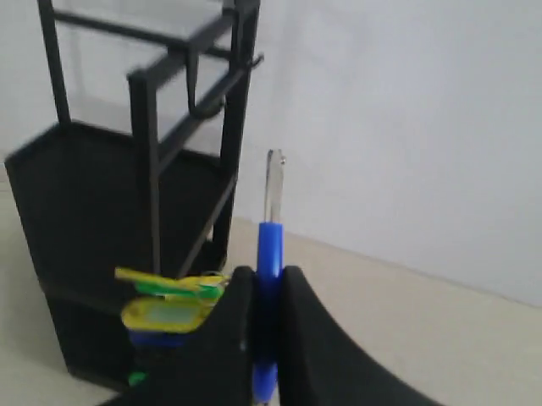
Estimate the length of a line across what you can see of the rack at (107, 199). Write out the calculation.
True size ≈ 37.5 cm
Opposite edges: (85, 378), (148, 30)
Size in the image = √((148 - 85)² + (378 - 30)²) = 354 px
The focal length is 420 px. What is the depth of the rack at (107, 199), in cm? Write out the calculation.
Distance from the camera = focal length · true size / size in the image = 420 · 37.5 / 354 = 44.5 cm
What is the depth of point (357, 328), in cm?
55.9
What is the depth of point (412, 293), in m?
0.620
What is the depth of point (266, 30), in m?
0.493
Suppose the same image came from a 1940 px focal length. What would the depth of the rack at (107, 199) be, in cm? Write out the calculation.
Distance from the camera = focal length · true size / size in the image = 1940 · 37.5 / 354 = 205.5 cm
